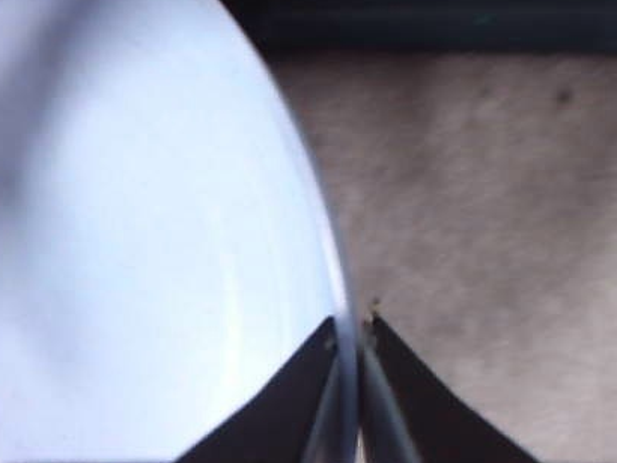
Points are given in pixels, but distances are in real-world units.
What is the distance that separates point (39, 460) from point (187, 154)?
9.8cm

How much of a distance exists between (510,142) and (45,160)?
12.7 cm

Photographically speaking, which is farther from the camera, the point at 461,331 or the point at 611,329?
the point at 461,331

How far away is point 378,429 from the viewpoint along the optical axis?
0.348 ft

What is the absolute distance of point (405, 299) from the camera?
216 mm

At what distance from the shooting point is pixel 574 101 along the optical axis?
0.184 metres

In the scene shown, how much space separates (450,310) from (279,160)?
92 mm

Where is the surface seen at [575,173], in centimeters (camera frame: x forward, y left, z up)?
(18.5, -7.5, 1.6)

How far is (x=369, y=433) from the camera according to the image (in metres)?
0.116

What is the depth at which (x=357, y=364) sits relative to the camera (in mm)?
117

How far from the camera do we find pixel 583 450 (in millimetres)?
189

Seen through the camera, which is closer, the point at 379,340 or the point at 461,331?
the point at 379,340

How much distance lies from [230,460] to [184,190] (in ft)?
0.286

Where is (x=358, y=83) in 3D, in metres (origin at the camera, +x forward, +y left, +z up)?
(0.221, -0.017, 0.049)

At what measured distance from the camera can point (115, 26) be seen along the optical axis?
15.3cm

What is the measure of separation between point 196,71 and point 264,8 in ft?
0.339

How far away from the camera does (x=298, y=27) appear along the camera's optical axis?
0.231 meters

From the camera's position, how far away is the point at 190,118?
151 mm

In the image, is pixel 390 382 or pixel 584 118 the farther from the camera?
pixel 584 118

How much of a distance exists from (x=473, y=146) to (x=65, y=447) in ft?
0.465

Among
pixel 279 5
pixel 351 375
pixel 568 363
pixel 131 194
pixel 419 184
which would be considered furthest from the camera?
pixel 279 5

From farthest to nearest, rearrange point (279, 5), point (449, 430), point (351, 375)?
point (279, 5)
point (351, 375)
point (449, 430)

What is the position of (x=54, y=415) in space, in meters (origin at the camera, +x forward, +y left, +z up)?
(0.190, 0.068, -0.049)
